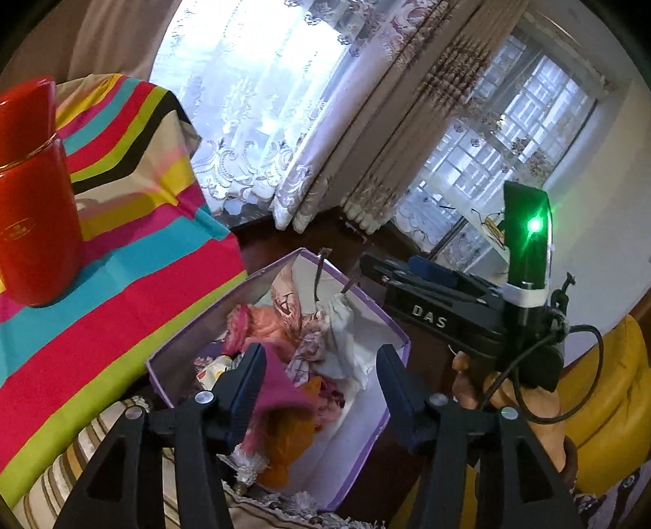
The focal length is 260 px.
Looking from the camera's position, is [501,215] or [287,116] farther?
[501,215]

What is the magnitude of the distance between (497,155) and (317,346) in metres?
1.77

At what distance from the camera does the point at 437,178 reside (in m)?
1.61

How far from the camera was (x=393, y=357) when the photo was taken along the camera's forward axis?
0.11 metres

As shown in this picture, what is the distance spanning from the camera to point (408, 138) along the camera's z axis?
139.4cm

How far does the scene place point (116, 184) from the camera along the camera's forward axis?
0.32 m

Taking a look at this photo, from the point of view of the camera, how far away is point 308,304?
1.490ft

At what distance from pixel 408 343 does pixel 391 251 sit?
62.50 inches

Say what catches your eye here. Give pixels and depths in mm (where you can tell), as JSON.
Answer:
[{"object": "pink knit cloth", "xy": [274, 385]}, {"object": "striped cloth", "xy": [130, 260], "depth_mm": 255}, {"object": "box", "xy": [367, 304], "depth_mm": 419}]

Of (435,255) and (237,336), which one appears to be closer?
(237,336)

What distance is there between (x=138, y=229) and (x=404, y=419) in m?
0.38

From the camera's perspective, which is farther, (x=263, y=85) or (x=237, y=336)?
(x=263, y=85)

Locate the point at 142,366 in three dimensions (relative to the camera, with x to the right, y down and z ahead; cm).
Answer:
(-18.3, 9.9, 19.3)

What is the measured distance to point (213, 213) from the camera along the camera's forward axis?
1031mm

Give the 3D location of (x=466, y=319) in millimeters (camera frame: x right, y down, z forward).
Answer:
(75, 28, 119)

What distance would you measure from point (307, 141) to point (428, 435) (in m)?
1.23

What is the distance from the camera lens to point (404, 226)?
6.475 feet

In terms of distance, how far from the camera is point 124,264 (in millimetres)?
247
